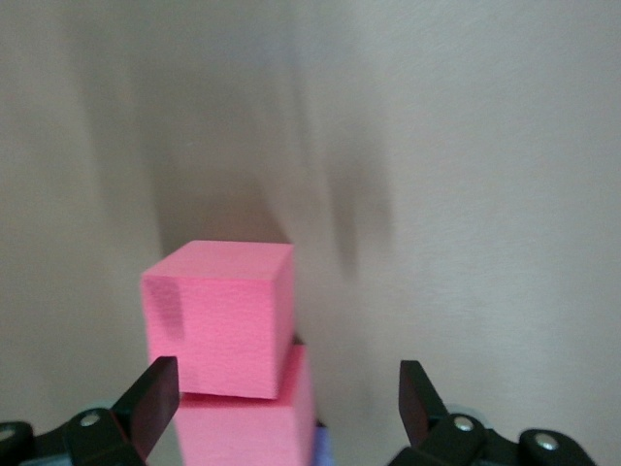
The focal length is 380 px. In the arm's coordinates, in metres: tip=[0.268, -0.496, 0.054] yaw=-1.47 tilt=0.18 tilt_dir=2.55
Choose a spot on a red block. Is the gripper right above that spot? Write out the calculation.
Red block: pixel (218, 296)
Going straight down, the gripper lands at: (308, 316)
Gap right in the image ≈ -0.031 m
Gap up in the image ≈ 0.036 m
Image right, in the arm's axes = (cos(yaw), sin(yaw)) = (cos(-1.47), sin(-1.47)) = (0.101, -0.995)
Image up, in the arm's axes = (-sin(yaw), cos(yaw)) = (0.995, 0.101)
Move = gap right × image right + gap up × image up = -0.031 × (0.101, -0.995) + 0.036 × (0.995, 0.101) = (0.033, 0.034) m
Target = tip + move = (0.268, -0.496) + (0.033, 0.034) = (0.301, -0.462) m
Distance to move = √(0.033² + 0.034²) = 0.047 m
Lined up (within 0.02 m)? 0.047 ≥ 0.02, so no
